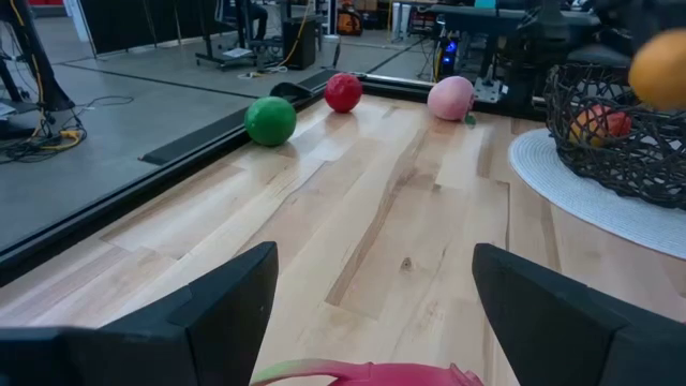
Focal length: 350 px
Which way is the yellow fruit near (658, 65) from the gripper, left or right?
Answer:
right
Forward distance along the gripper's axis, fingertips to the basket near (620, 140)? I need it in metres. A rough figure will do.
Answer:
0.30
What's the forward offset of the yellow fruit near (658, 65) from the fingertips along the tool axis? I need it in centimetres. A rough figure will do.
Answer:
29
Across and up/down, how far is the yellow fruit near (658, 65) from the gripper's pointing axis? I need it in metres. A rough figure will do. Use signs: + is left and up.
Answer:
[-0.31, 0.06]
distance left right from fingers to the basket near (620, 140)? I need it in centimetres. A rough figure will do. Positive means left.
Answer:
-31
